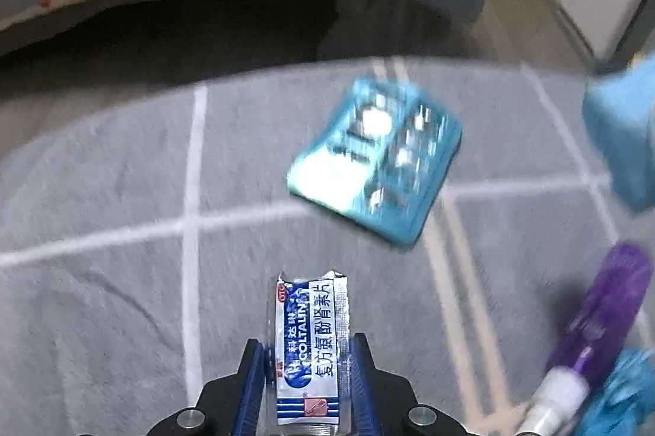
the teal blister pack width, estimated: 0.068 meters.
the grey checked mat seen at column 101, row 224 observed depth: 0.171 meters.
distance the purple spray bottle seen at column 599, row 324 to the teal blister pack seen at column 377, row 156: 0.136 meters.
